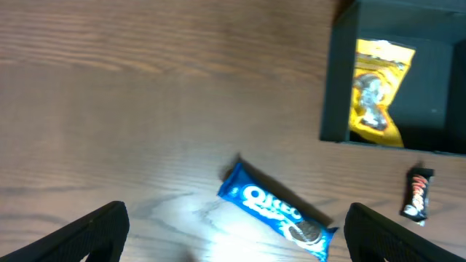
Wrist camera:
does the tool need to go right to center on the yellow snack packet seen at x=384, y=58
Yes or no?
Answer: Yes
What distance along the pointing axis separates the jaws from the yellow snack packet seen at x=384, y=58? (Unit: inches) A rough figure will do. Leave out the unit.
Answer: 11
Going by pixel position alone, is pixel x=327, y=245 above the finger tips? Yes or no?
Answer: No
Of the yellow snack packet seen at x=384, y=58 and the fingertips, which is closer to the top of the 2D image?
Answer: The yellow snack packet seen at x=384, y=58
